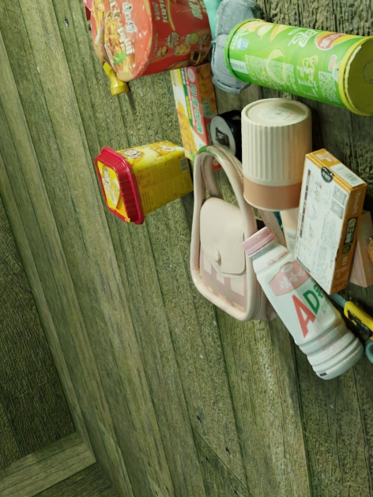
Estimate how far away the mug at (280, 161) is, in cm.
84.3
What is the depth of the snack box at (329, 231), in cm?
79.6
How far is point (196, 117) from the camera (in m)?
1.019
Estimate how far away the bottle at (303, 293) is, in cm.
89.0
